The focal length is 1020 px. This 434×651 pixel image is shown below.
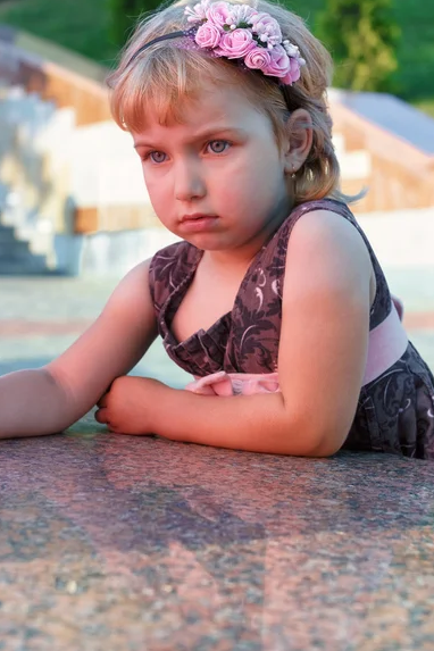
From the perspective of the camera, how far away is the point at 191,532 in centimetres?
153

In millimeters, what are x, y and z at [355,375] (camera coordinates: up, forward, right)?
(-99, 2020, 272)

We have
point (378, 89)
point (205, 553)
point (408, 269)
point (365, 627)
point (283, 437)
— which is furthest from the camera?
point (378, 89)

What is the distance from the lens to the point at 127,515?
5.28 ft

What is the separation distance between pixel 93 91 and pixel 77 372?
34.1 feet

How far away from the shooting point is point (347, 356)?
6.56 feet

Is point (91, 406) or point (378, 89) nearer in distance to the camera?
point (91, 406)

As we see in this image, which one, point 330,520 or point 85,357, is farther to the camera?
point 85,357

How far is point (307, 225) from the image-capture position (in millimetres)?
2083

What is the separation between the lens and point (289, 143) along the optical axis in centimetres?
225

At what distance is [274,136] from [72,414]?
781mm

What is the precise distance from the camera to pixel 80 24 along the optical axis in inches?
925

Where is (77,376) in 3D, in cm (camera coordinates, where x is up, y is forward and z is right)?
(-12, 237, -32)

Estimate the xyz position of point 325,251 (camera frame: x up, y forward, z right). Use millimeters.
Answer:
(146, 2030, 215)

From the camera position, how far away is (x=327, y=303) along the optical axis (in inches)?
77.9

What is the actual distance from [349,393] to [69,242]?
10430mm

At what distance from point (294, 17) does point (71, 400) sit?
40.7 inches

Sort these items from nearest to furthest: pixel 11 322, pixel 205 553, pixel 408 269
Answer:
pixel 205 553 → pixel 11 322 → pixel 408 269

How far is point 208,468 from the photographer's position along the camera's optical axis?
197cm

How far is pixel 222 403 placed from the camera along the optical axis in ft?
7.04

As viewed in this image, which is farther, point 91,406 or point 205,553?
point 91,406

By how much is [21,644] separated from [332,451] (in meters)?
1.07

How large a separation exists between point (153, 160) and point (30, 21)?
23.1 metres
